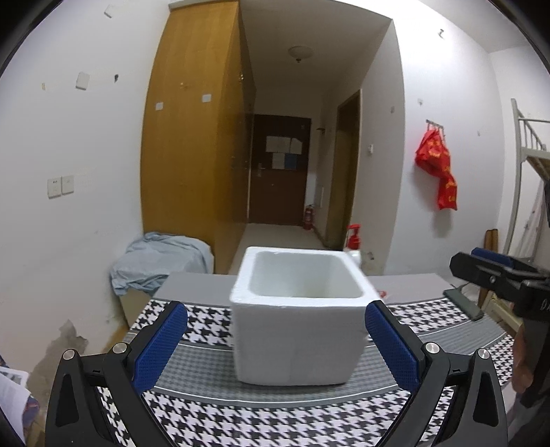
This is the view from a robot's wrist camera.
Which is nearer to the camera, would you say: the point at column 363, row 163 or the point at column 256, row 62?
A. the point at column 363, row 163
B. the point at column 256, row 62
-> A
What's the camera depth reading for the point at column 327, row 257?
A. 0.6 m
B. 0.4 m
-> B
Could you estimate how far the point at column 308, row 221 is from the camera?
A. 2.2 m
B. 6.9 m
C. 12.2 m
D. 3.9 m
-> D
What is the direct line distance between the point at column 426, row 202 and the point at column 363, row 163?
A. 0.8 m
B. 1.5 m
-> A
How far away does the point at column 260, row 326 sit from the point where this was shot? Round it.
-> 0.2 m
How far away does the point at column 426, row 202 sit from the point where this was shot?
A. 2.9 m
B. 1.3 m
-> B
